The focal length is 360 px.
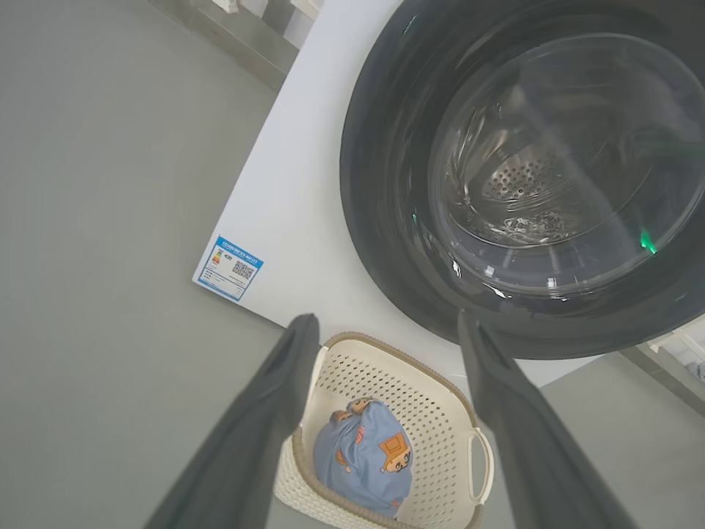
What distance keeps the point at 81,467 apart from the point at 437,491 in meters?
0.448

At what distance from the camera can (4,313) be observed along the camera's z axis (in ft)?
1.447

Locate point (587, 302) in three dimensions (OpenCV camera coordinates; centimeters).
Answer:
(30.7, 4.9, 43.3)

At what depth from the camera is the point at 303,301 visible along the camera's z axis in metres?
0.558

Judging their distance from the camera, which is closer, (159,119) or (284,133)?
(284,133)

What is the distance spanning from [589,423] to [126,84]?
1469mm

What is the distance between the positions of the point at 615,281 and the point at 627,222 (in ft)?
0.245

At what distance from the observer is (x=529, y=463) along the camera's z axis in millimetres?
57

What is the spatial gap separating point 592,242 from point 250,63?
1.063 metres

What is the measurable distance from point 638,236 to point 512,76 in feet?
0.827

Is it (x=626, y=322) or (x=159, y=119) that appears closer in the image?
(x=626, y=322)

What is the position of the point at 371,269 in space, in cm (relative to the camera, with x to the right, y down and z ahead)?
(2.4, 0.7, 45.1)

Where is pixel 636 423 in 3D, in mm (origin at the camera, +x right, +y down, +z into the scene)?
(1030, 580, 1149)

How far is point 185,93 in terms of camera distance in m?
0.913

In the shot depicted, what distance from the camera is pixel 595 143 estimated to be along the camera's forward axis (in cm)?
37.3

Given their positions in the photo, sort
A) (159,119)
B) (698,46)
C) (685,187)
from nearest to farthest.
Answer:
1. (698,46)
2. (685,187)
3. (159,119)

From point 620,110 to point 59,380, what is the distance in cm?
66.9

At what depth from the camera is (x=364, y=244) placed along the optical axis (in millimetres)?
433

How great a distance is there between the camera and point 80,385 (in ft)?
1.428

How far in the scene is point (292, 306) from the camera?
1.864ft

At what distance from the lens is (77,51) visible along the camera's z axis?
799 millimetres

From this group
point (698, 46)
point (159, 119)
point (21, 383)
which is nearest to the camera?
point (698, 46)

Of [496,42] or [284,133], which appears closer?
[496,42]
